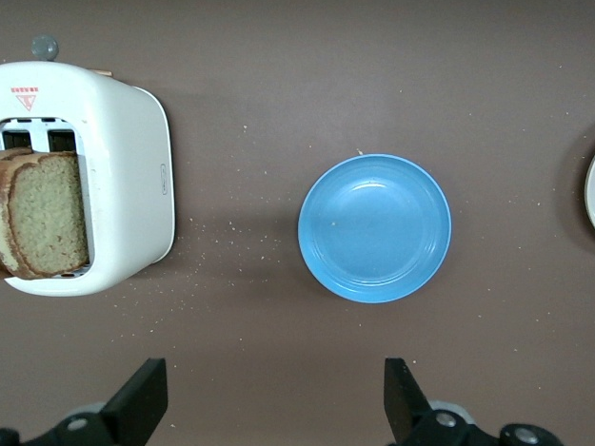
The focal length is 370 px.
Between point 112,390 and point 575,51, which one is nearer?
point 575,51

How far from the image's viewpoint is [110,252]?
1.161ft

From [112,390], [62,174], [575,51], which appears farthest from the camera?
[112,390]

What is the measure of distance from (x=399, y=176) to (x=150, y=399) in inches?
16.23

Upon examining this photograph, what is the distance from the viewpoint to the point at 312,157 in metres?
0.491

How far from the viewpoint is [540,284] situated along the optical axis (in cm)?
51.3

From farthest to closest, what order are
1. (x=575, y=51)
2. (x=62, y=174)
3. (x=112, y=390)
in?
(x=112, y=390) > (x=575, y=51) > (x=62, y=174)

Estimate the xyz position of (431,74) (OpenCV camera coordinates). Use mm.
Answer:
(172, -190, 469)

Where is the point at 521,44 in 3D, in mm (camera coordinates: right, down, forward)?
(282, -226, 461)

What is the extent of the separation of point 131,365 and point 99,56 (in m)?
0.435

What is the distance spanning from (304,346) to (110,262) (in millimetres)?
299

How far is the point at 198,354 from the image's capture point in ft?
1.781

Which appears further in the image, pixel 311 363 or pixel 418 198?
pixel 311 363

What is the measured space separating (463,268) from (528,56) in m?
0.286

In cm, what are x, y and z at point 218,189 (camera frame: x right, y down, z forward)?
(-10.7, -4.5, 50.0)

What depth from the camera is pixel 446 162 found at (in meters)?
0.488

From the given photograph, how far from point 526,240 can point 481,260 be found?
0.221 ft

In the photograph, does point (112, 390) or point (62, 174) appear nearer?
point (62, 174)

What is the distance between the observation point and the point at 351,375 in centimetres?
54.4

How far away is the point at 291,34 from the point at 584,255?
496mm

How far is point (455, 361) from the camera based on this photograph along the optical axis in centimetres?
53.6

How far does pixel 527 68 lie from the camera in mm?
465

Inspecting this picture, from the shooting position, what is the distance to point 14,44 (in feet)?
1.557
